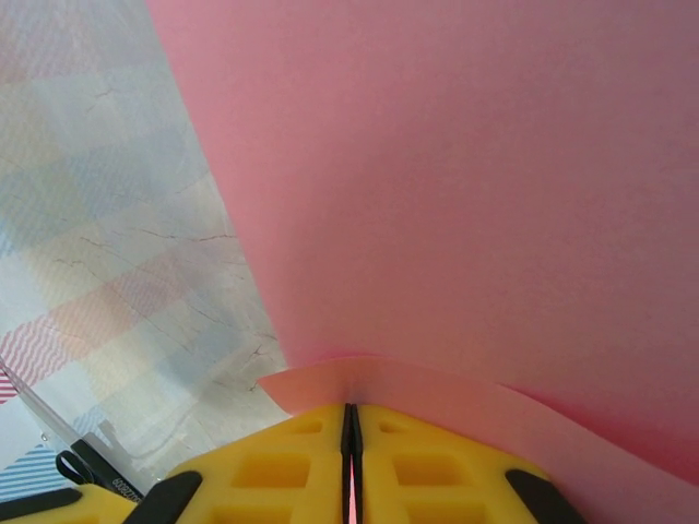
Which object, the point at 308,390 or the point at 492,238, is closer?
the point at 492,238

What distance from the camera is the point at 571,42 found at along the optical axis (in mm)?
41

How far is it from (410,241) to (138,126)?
0.219ft

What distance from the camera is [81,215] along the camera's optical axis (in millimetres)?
135

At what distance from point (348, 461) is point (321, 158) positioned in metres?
0.053

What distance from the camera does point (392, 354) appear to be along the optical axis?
76 mm

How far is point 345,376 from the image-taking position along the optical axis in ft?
0.274

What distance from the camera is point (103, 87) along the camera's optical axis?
9.3cm

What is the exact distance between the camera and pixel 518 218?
0.171 feet

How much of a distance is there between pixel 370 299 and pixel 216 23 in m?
0.050

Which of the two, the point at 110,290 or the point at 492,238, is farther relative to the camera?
the point at 110,290

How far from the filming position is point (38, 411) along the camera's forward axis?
0.481m

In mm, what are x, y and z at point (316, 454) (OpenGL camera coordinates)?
(-4, -30, -68)

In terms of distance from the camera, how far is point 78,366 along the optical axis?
0.249m

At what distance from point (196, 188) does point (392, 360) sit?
0.175 feet

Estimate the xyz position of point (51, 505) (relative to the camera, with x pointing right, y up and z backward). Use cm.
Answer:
(-6.9, -5.7, -10.0)

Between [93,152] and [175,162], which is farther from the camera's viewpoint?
[93,152]

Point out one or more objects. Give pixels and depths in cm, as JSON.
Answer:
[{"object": "sheet", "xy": [460, 186], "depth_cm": 5.5}]
